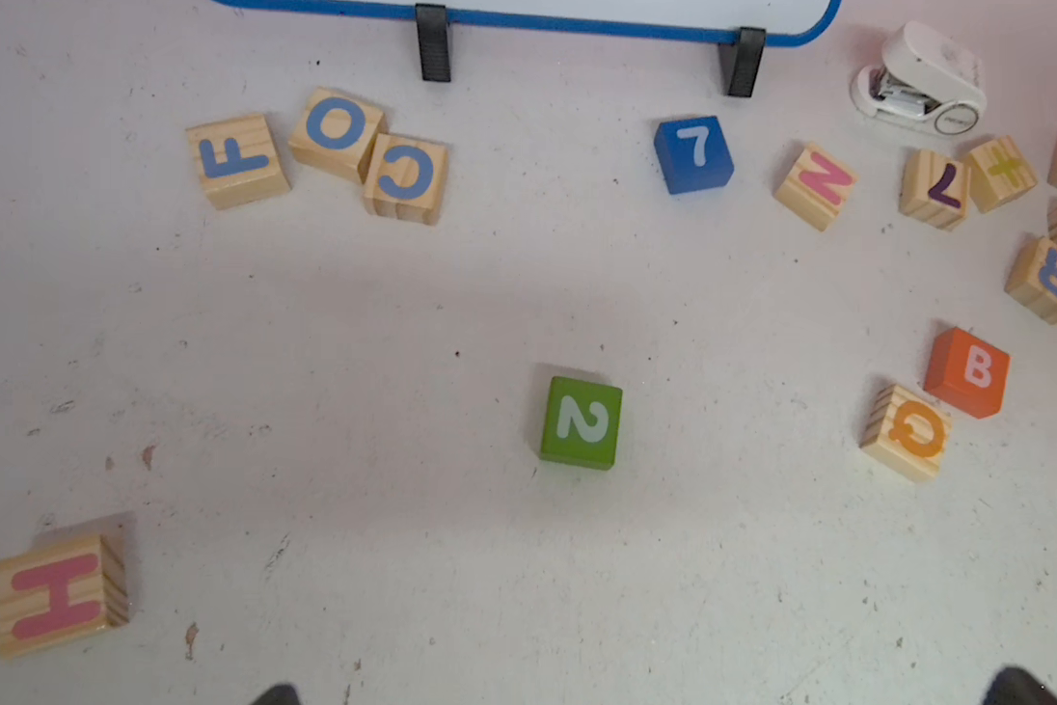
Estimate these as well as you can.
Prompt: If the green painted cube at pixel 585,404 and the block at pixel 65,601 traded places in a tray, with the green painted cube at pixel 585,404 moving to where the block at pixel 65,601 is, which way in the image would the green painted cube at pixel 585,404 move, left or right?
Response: Left

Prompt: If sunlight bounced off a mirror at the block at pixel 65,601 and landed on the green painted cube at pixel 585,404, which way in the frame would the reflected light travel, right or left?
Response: Right

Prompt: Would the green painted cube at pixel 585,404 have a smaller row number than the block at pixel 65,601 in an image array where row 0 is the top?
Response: Yes

